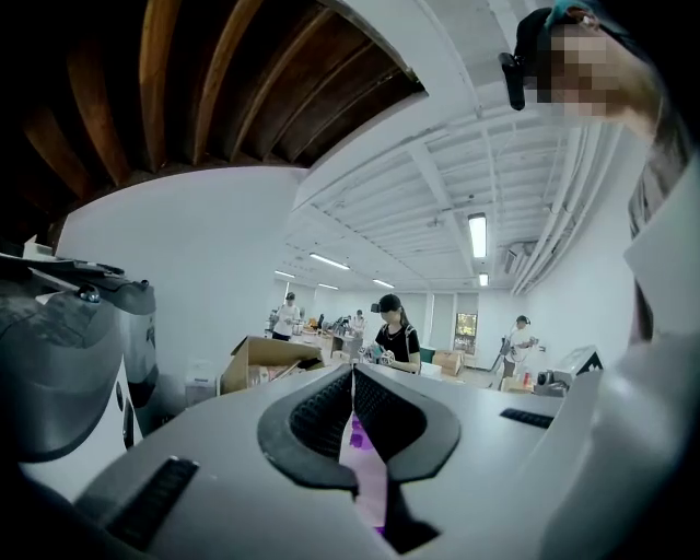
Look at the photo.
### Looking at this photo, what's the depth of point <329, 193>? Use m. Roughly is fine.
Roughly 2.01m from the viewpoint.

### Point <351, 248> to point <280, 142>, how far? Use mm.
Close to 2588mm.

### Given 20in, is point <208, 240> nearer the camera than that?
No.

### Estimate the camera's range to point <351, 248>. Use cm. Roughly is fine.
Point <351, 248> sits about 356cm away.

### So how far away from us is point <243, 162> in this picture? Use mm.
1015mm from the camera.

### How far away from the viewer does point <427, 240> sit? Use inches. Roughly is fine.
Around 109in.

